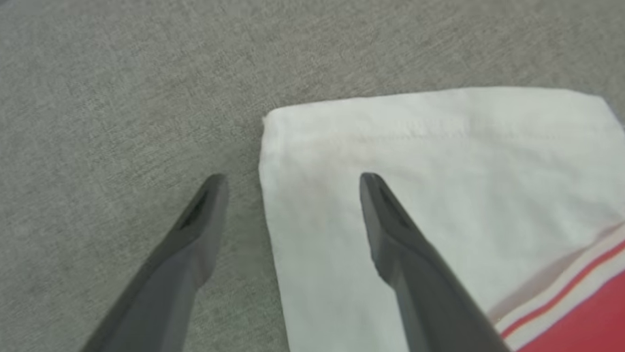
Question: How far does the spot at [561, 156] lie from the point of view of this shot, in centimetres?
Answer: 12 cm

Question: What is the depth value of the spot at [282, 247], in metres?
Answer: 0.13 m

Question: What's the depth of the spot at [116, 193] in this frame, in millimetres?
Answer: 126 mm

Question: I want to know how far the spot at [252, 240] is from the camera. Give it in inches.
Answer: 5 in

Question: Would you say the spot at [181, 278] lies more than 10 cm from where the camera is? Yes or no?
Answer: no

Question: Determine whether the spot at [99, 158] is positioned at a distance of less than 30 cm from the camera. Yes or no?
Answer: yes

